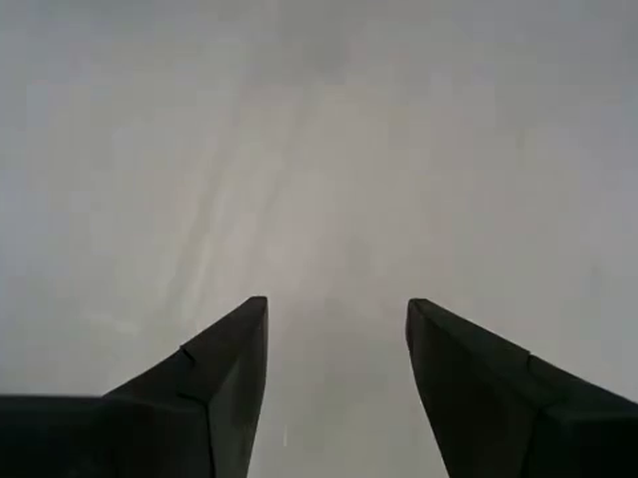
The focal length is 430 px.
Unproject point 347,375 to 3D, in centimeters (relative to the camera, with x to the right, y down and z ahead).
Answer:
(1.2, 6.1, 19.5)

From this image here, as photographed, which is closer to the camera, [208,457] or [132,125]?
[208,457]

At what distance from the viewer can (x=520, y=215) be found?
0.212 meters

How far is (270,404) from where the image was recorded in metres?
0.190

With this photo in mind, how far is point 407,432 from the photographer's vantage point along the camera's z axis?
19.1 centimetres

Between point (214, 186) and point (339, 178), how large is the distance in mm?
61

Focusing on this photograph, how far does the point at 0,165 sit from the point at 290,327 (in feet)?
0.546

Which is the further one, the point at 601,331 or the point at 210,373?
the point at 601,331

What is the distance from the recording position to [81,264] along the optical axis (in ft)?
0.647

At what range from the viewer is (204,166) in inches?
8.22

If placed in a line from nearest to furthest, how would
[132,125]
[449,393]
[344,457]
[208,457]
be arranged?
1. [208,457]
2. [449,393]
3. [344,457]
4. [132,125]

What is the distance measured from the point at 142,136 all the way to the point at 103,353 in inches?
4.22

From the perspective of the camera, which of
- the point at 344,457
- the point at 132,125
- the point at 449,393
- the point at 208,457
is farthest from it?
the point at 132,125

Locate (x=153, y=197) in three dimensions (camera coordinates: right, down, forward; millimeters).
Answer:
(-81, -20, 205)

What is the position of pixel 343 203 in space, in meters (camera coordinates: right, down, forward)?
(0.011, -0.017, 0.209)

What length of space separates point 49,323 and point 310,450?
134mm

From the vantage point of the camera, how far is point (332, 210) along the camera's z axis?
0.682 feet

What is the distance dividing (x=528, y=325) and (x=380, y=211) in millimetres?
85

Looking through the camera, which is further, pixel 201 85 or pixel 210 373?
pixel 201 85

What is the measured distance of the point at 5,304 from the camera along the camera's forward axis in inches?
7.56

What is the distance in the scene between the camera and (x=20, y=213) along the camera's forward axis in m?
0.200

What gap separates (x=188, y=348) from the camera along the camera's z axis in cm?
7.5

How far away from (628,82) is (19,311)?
0.319 m
